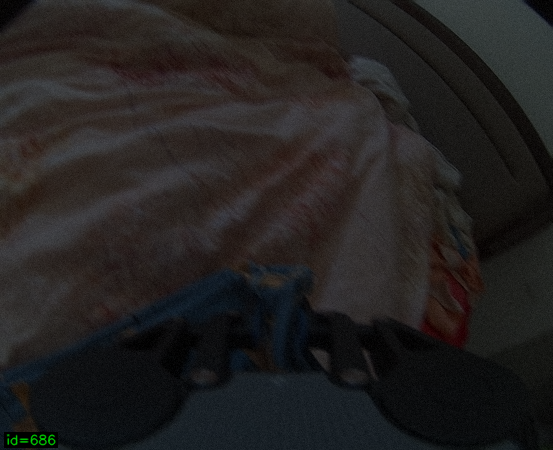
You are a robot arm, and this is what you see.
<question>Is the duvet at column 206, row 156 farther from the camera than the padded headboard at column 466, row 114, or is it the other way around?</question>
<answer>the padded headboard</answer>
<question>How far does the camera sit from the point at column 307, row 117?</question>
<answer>11.6 inches</answer>
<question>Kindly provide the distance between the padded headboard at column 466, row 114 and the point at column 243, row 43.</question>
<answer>37.6 inches</answer>
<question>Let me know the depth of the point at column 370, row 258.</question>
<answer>9.1 inches</answer>
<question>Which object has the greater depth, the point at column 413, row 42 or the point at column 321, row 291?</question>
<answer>the point at column 413, row 42</answer>
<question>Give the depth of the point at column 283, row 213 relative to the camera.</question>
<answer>8.6 inches</answer>
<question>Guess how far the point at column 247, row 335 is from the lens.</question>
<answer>3.7 inches</answer>
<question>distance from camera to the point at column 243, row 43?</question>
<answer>15.0 inches</answer>
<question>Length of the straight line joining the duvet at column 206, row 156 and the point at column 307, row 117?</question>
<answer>6.3 inches</answer>
